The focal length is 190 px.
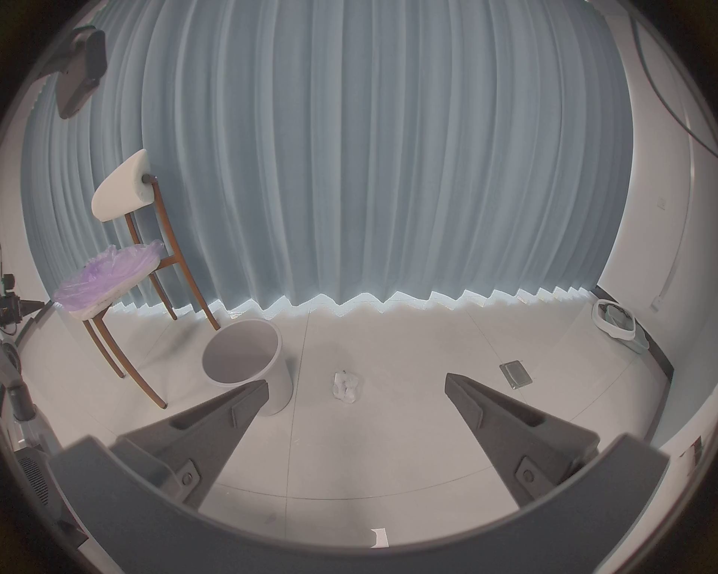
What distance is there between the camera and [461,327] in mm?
759

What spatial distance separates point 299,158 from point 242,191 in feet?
0.792

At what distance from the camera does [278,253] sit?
0.796 m

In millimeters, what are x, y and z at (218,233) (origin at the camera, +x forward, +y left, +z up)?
(695, 593, 230)

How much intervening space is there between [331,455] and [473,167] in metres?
1.033

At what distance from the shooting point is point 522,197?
62.2cm

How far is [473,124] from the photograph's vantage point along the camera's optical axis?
489 mm

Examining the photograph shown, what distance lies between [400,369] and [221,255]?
867mm

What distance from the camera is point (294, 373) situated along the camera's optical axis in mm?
614

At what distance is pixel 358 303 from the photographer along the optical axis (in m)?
0.925

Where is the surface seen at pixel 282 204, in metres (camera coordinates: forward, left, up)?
(0.628, 0.268, 0.294)

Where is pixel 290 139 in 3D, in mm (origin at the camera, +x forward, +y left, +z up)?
(525, 225, 492)

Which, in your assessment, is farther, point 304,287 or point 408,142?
point 304,287

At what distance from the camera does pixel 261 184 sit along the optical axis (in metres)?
0.633

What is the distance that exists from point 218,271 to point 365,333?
71.1cm

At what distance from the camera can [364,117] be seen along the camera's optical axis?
51.1 cm

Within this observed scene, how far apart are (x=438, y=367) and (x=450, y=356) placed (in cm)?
7.4

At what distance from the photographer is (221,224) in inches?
27.17

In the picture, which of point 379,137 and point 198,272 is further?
point 198,272

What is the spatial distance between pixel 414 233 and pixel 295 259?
50.0cm

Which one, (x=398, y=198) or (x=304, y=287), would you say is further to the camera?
(x=304, y=287)
